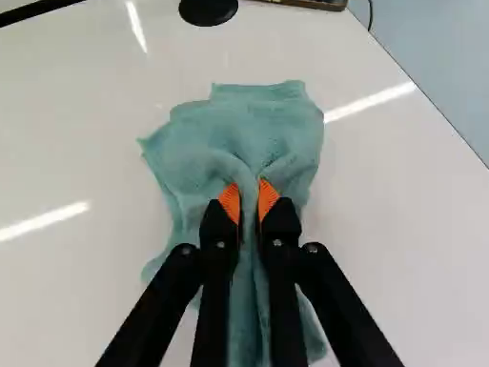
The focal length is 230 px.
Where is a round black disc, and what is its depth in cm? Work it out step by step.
Location: (207, 6)
Opposite edges: (179, 6), (237, 6)
Apparent size = 237 - 179 = 58 px
Physical size ~ 8.8 cm
Distance = focal length * physical size / apparent size = 230 * 8.8 / 58 = 34.9 cm
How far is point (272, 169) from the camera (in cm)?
16.8
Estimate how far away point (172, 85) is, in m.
0.29
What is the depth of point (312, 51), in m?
0.31
